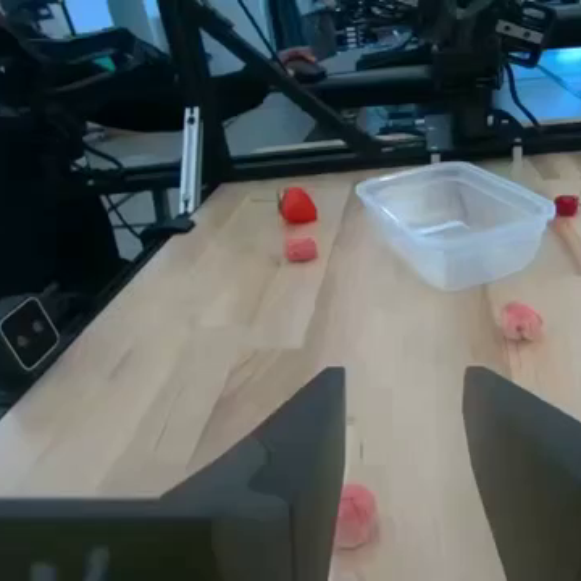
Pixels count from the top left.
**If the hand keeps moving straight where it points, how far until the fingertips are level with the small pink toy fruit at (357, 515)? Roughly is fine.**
Around 9 centimetres.

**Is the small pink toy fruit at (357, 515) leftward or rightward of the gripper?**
Left.

